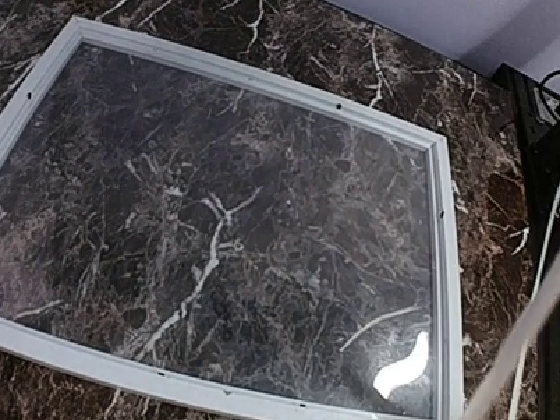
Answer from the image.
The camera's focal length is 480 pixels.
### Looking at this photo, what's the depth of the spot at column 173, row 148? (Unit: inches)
~16.4 in

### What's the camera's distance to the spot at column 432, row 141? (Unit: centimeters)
~51.6 cm

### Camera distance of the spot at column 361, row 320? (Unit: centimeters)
~38.2 cm

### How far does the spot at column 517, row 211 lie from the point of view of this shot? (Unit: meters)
~0.516 m

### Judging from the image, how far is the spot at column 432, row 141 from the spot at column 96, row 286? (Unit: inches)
~15.0 in

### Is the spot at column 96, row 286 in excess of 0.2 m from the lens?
yes

